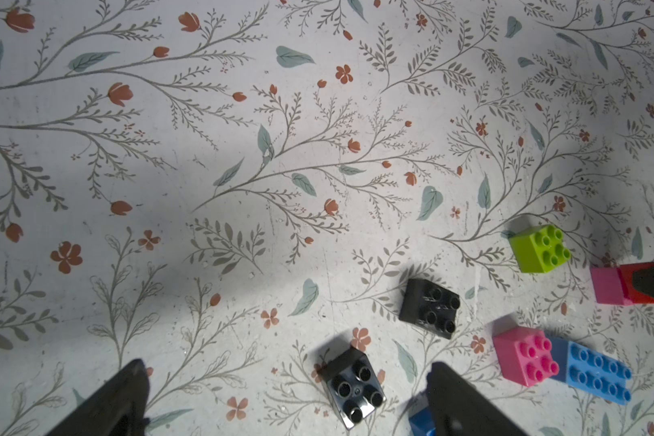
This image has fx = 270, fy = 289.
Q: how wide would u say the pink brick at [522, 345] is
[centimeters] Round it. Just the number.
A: 4
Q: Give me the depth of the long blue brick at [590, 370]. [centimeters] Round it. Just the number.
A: 22
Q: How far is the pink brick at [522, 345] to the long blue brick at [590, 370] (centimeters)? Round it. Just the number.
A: 7
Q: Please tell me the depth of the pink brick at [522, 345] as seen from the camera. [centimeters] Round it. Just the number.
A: 21
